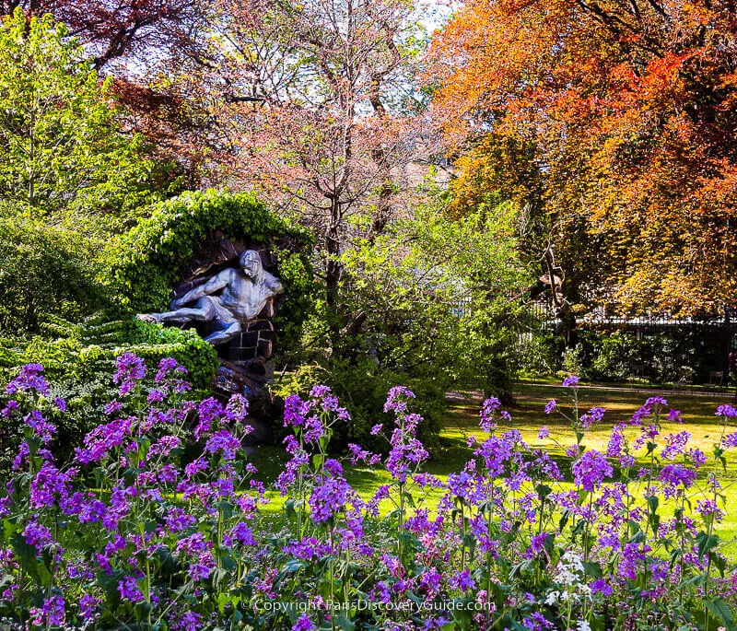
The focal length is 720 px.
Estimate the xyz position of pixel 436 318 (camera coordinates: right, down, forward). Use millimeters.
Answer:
(929, 38, 9898)

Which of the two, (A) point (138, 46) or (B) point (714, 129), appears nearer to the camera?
(B) point (714, 129)

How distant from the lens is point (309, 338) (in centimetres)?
1016

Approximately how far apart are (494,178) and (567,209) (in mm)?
1994

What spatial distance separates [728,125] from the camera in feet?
41.7

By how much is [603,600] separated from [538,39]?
14380mm

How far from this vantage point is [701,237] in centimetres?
1312

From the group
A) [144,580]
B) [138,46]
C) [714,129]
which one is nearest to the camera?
[144,580]

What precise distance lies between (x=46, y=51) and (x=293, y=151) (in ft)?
15.4

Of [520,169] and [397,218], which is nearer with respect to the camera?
[397,218]

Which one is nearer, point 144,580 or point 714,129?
point 144,580

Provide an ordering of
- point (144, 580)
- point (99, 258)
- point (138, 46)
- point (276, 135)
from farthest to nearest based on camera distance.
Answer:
point (138, 46), point (276, 135), point (99, 258), point (144, 580)

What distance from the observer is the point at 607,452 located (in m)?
3.24

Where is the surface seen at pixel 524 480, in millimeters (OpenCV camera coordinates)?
(738, 779, 3410)

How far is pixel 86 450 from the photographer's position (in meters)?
3.05

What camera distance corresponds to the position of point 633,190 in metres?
12.9

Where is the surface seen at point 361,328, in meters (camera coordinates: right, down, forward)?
(-0.10, 0.18, 10.05)

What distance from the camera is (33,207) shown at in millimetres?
10969

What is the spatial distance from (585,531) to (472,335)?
7.08 meters

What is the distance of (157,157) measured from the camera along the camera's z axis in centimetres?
1527

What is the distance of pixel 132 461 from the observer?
301 cm

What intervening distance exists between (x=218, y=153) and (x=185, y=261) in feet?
18.3

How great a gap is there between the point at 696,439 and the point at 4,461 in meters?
10.1
